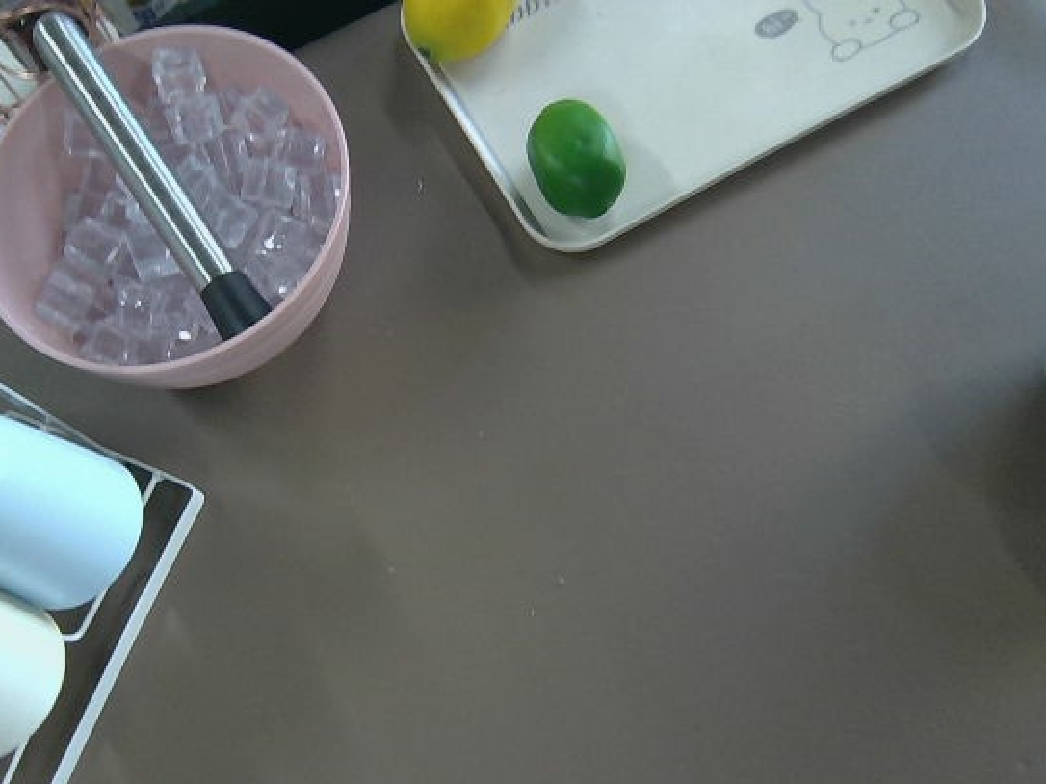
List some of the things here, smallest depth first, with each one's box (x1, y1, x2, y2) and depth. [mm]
1. silver muddler: [33, 12, 270, 339], 452 mm
2. green lime: [526, 98, 626, 218], 490 mm
3. clear ice cube: [152, 46, 206, 102], 501 mm
4. clear ice cube: [239, 156, 297, 212], 502 mm
5. clear ice cube: [125, 225, 177, 281], 506 mm
6. clear ice cube: [166, 94, 225, 144], 507 mm
7. clear ice cube: [64, 218, 123, 277], 509 mm
8. white tray: [418, 0, 986, 252], 541 mm

